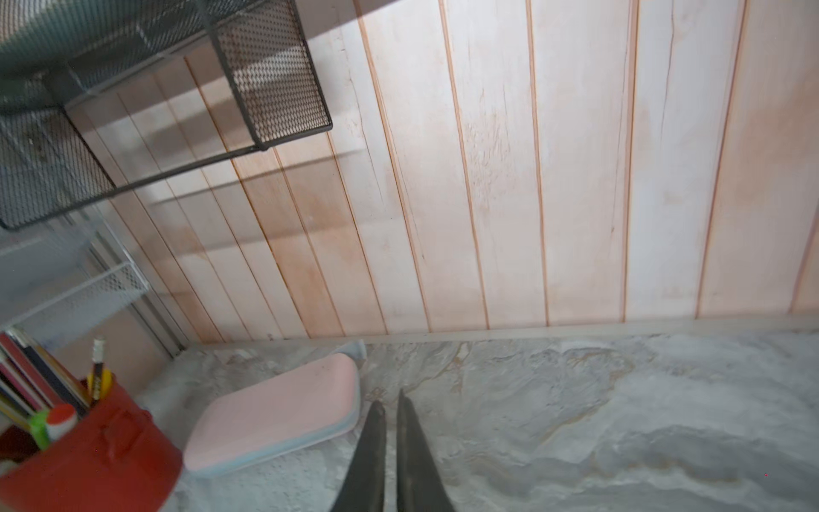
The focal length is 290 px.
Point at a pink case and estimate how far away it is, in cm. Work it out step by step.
Pixel: (297, 409)
Edge pixels: (184, 452), (359, 385)
Size in the image = √((359 - 184)² + (452 - 385)²) = 187 px
Real size ≈ 17.4 cm
Depth = focal length · real size / size in the image = 290 · 17.4 / 187 = 27.0 cm
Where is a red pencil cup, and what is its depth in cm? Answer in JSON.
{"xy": [112, 466], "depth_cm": 24.5}
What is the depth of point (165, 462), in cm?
28.4
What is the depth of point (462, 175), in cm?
30.5
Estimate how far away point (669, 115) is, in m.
0.245
